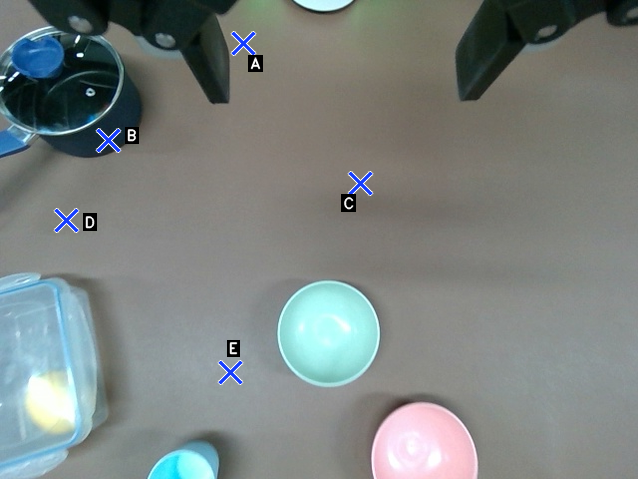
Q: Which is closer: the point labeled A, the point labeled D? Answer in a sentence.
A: I'd say the point labeled D.
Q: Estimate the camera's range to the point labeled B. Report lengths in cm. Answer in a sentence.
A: The camera is 58.2cm from the point labeled B.
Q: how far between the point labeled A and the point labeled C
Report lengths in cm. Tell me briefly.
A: 32.2cm
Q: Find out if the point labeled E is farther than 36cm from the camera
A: yes
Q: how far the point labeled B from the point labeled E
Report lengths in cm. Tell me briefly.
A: 39.2cm
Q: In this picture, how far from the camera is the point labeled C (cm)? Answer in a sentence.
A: It's roughly 61.9cm from the lens.
